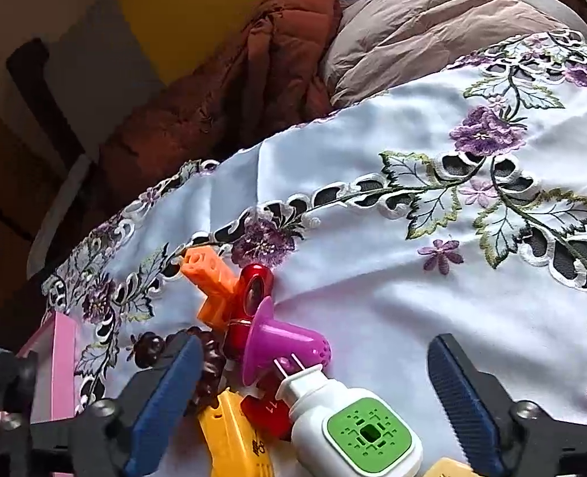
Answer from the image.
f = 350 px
Judging by depth only, is the surface at (x=306, y=67) nearer to the viewer than the surface at (x=347, y=283)? No.
Does the surface at (x=360, y=401) lie beyond 90 mm of the camera? Yes.
How far are the surface at (x=258, y=64) and the surface at (x=306, y=67) from each other? A rough figure will do. Use a full sentence. Measured point to point, the surface at (x=258, y=64) and the surface at (x=306, y=67) are 83 mm apart.
